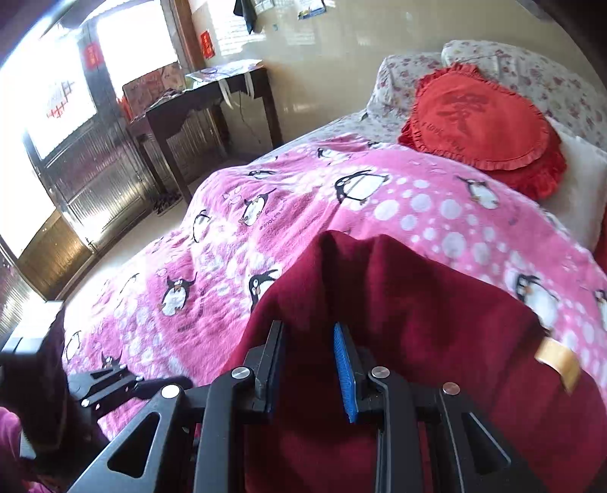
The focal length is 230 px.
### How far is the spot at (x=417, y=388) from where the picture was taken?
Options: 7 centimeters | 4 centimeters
7 centimeters

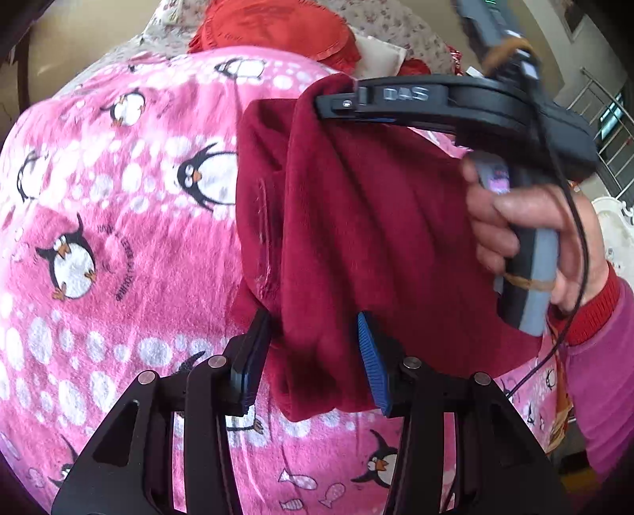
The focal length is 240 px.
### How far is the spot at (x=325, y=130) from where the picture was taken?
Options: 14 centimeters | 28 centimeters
14 centimeters

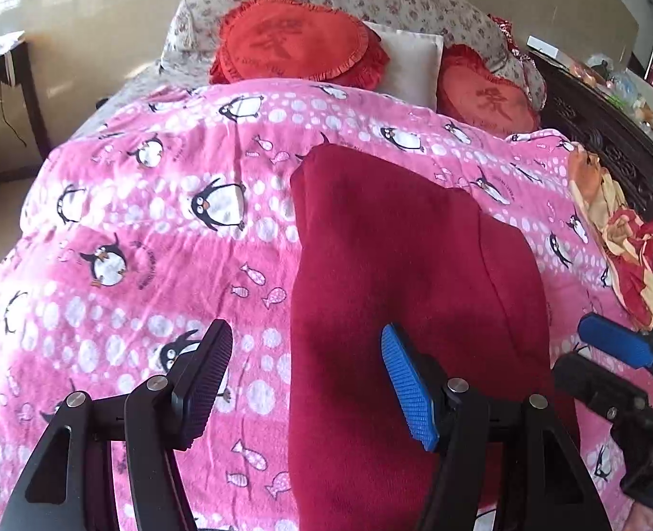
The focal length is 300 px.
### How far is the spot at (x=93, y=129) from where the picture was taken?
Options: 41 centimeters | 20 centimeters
41 centimeters

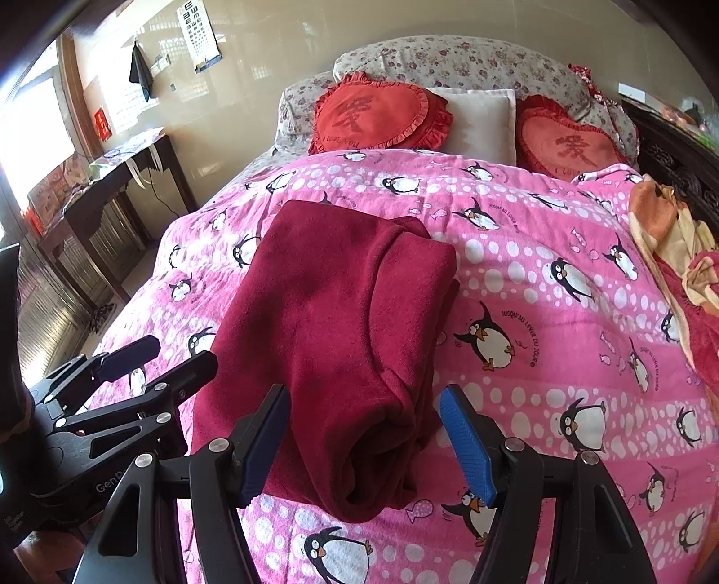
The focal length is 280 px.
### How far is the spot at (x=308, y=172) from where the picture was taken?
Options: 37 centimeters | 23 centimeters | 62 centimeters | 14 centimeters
37 centimeters

